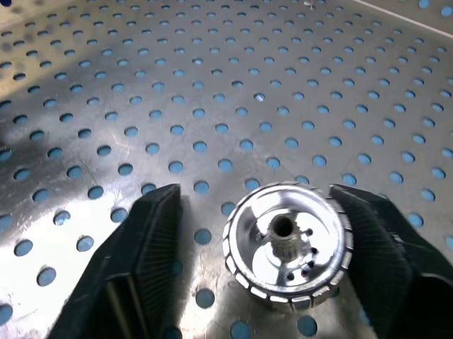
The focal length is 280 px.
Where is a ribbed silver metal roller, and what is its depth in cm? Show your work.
Pixel: (288, 236)
Endpoints: (234, 210), (342, 276)
Size in pixels = √((342 - 234)² + (276 - 210)²) = 127 px
Physical size ≈ 3.6 cm
Distance = focal length · physical size / size in pixels = 280 · 3.6 / 127 = 7.9 cm
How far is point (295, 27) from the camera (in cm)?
17.7
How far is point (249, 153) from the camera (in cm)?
12.1
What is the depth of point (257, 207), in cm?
8.8
